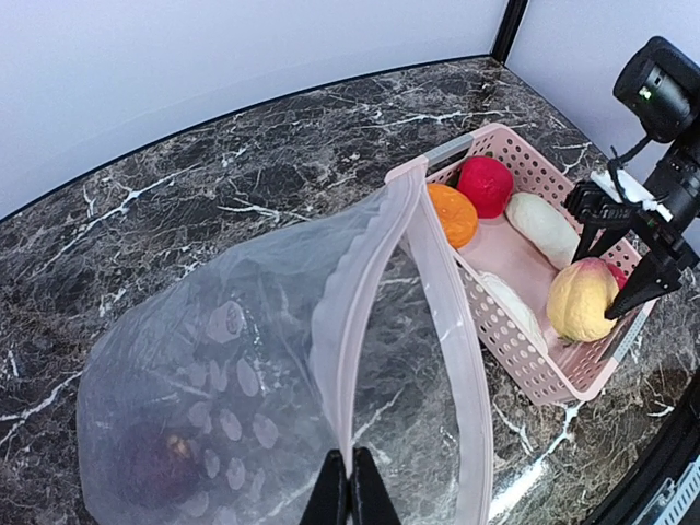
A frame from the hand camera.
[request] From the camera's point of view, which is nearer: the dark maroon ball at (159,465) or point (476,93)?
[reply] the dark maroon ball at (159,465)
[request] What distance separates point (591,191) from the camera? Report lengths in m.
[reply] 0.218 metres
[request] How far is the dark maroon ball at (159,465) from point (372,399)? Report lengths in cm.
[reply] 20.6 centimetres
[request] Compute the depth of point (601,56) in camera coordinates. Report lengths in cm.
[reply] 52.0 centimetres
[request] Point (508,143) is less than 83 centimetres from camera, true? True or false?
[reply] true
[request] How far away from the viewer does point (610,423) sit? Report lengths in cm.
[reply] 32.6 centimetres
